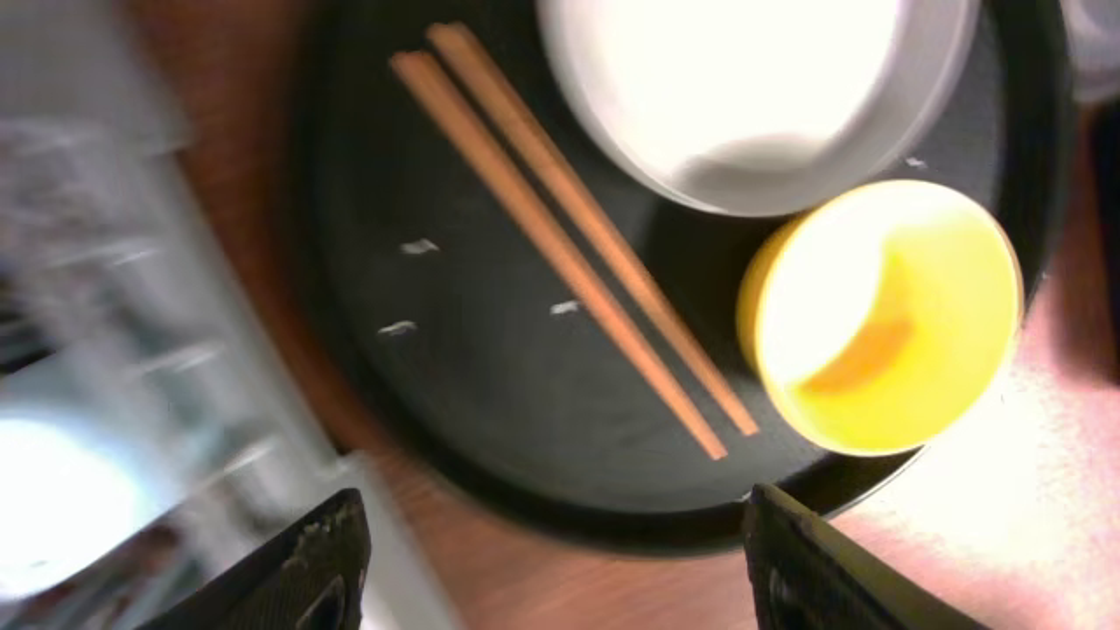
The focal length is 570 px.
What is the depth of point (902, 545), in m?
0.33
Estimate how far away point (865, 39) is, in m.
0.27
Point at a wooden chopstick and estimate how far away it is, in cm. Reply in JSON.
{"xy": [422, 76], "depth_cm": 24.4}
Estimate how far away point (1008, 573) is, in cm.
34.3
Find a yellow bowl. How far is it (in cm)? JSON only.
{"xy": [881, 314], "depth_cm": 29.2}
